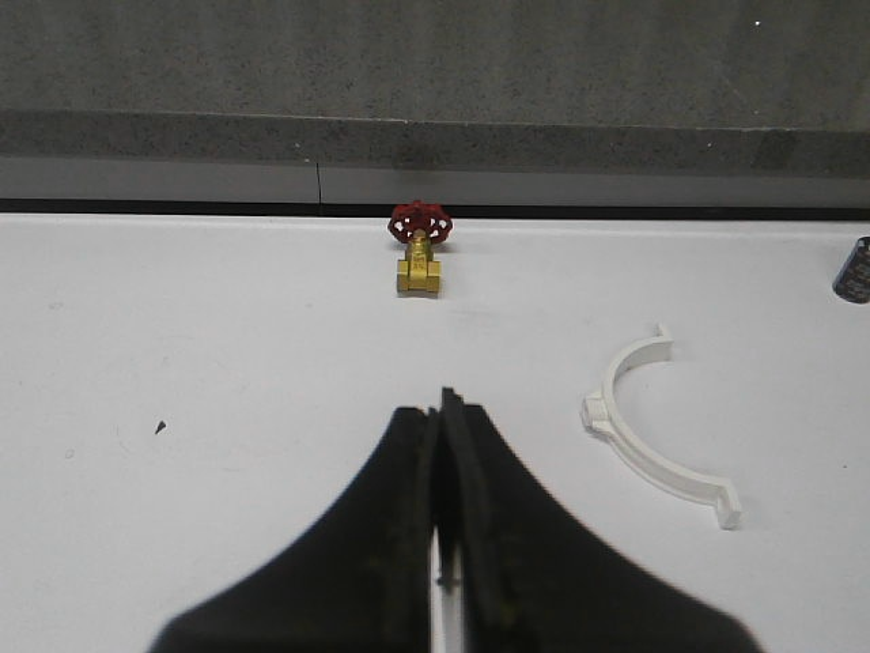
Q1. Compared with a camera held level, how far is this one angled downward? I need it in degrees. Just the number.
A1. 44

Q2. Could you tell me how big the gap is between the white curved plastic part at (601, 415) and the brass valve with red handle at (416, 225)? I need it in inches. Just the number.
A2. 6

